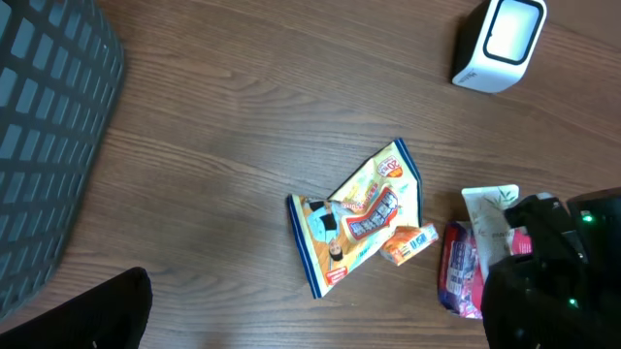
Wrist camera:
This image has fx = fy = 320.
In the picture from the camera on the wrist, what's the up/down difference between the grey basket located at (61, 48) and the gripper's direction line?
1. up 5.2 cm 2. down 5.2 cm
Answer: 1
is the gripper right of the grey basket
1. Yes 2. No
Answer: 1
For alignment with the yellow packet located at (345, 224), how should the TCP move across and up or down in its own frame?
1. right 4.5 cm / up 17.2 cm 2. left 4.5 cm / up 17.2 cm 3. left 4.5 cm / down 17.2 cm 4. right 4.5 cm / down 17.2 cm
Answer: 4
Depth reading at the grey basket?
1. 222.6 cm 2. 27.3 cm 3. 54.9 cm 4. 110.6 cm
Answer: 2
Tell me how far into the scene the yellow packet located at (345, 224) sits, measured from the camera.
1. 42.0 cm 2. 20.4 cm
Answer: 1
